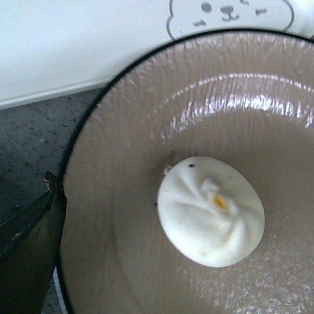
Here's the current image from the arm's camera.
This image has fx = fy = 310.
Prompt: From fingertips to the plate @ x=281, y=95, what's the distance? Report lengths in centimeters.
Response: Approximately 12.2 cm

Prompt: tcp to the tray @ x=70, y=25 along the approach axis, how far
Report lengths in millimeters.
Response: Approximately 184 mm

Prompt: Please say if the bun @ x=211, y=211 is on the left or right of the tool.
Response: Right

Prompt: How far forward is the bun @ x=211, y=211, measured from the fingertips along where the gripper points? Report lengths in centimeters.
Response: Approximately 3.8 cm

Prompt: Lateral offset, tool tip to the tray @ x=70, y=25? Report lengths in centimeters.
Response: Left: 8.3 cm

